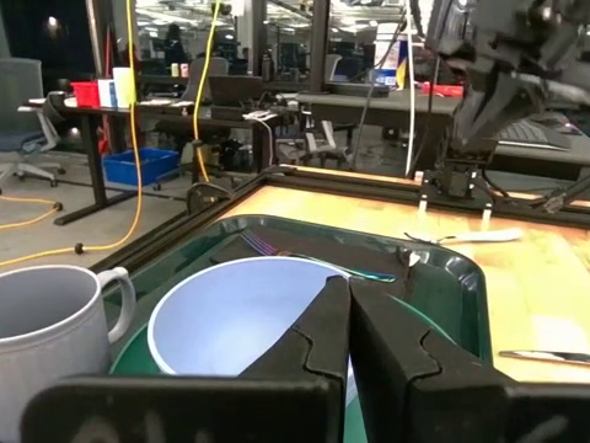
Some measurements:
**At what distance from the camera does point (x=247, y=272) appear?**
That's 32.4 centimetres.

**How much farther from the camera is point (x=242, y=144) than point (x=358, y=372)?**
The gap is 338.3 centimetres.

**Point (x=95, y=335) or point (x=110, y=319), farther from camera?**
Farther: point (x=110, y=319)

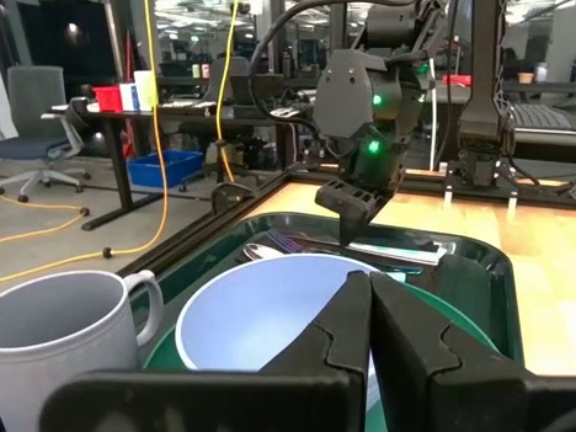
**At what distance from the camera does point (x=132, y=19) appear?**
That's 349.8 centimetres.

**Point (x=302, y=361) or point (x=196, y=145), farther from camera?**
Farther: point (x=196, y=145)

